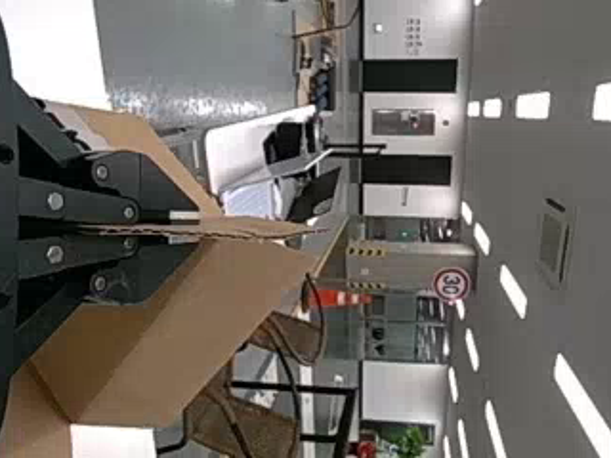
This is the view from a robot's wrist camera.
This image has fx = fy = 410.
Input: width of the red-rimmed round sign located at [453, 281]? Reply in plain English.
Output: The red-rimmed round sign located at [453, 281] has a width of 45.8 cm.
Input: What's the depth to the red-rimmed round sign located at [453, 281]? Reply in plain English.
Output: The distance between the lens and the red-rimmed round sign located at [453, 281] is 528.3 cm.
